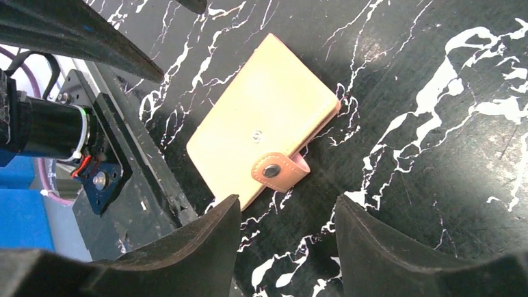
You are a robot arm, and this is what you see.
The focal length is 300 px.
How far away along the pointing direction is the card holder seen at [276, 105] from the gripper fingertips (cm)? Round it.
Approx. 7 centimetres
